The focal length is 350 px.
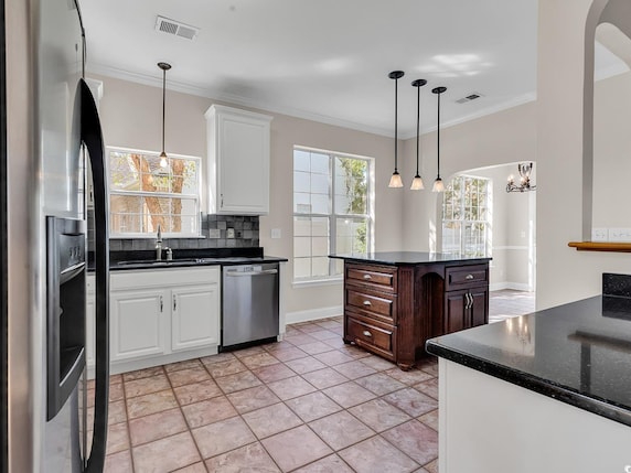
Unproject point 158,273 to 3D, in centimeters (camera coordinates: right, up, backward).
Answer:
(-136, -32, -303)

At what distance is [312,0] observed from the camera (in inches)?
94.9

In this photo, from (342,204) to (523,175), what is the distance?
3.49 metres

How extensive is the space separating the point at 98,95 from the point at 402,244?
14.4 ft

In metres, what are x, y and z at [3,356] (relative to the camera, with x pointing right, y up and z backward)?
(-0.41, -0.16, -0.45)

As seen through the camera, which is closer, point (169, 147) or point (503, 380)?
point (503, 380)

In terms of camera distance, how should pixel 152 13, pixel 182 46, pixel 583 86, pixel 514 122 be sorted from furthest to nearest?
pixel 514 122, pixel 182 46, pixel 152 13, pixel 583 86

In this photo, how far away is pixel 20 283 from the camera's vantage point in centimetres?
47

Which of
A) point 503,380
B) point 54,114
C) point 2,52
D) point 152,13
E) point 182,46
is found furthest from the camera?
point 182,46

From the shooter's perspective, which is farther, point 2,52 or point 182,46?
point 182,46

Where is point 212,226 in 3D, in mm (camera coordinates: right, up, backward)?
(-1148, 110, -3903)

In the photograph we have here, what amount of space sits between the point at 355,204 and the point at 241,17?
3.14m

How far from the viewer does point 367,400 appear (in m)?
2.49

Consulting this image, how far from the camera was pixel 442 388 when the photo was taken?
89 centimetres

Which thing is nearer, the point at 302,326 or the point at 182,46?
the point at 182,46

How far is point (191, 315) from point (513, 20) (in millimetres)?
3530

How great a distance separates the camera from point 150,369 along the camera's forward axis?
3018 millimetres

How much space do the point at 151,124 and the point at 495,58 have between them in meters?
3.35

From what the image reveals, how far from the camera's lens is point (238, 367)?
10.1 feet

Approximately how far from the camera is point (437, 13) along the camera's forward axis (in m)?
2.58

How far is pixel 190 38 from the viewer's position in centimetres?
284

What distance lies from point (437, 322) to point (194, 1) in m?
3.21

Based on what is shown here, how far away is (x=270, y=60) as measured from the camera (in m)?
3.24
